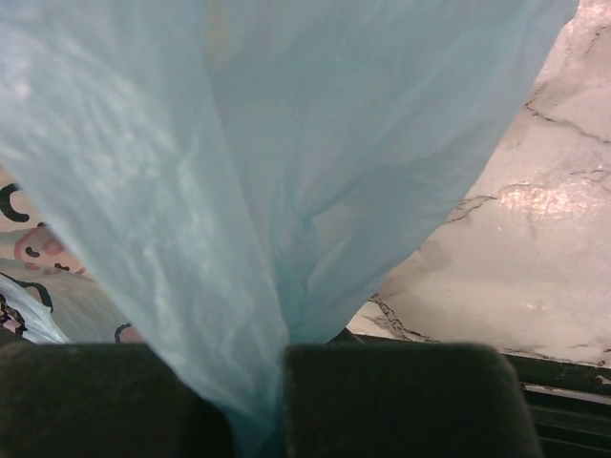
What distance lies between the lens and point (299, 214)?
6.65 inches

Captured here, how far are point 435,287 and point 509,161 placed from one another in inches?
2.72

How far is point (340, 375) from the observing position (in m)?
0.032

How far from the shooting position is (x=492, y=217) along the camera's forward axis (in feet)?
0.557

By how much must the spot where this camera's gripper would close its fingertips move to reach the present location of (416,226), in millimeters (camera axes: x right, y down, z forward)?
(58, -22, 31)

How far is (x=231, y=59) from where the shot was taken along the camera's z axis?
165 millimetres

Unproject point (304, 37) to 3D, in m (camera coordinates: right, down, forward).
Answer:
(-0.002, -0.084, 0.163)

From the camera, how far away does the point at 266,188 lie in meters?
0.165

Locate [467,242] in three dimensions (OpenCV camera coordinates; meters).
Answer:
(0.075, 0.006, 0.177)

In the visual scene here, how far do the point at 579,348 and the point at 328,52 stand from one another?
7.14 inches

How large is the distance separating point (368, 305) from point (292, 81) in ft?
0.395

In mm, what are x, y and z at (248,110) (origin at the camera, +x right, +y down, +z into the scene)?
(-27, -55, 169)

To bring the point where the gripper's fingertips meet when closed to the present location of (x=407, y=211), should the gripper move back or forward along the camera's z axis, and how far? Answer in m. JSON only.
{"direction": "forward", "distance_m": 0.030}

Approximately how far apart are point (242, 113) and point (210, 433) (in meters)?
0.151

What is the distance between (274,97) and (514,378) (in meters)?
0.160

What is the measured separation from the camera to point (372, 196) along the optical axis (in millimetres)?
177

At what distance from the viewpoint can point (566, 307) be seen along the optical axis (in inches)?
6.79

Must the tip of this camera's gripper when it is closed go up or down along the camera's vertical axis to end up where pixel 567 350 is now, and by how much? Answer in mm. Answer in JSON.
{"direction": "down", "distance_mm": 38}

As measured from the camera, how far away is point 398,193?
0.579 ft

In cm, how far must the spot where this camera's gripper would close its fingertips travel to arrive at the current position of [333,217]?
4.1

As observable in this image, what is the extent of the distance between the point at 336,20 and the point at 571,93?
3.89 inches

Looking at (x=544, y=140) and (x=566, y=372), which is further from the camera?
(x=566, y=372)

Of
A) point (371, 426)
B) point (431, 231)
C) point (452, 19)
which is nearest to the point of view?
point (371, 426)

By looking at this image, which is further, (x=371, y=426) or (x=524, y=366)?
(x=524, y=366)

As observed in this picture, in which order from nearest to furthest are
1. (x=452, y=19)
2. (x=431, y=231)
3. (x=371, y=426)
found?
(x=371, y=426) → (x=452, y=19) → (x=431, y=231)

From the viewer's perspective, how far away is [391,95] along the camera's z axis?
0.537 ft
